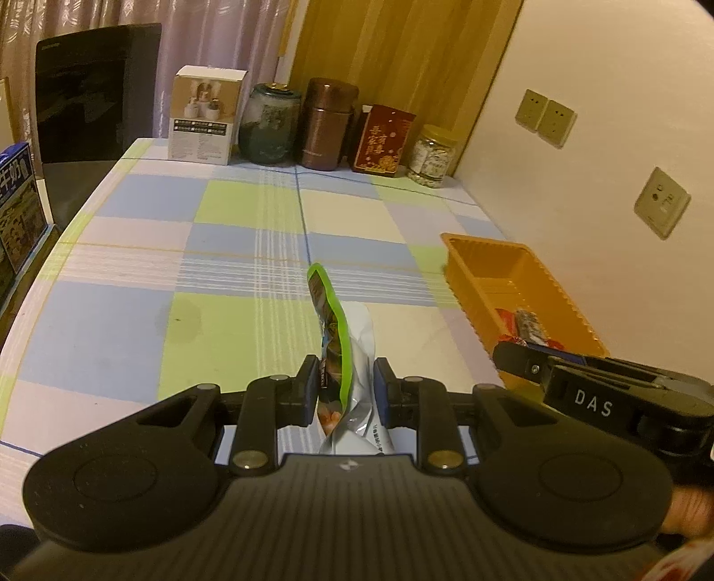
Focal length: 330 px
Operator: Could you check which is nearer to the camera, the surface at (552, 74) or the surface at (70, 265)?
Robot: the surface at (70, 265)
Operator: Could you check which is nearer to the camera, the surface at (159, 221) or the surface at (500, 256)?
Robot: the surface at (159, 221)
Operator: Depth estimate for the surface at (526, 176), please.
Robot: about 25.2 in
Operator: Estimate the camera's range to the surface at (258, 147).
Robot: about 24.8 in
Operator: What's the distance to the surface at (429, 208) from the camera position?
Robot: about 27.4 in
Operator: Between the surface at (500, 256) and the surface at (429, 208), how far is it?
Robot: about 8.5 in
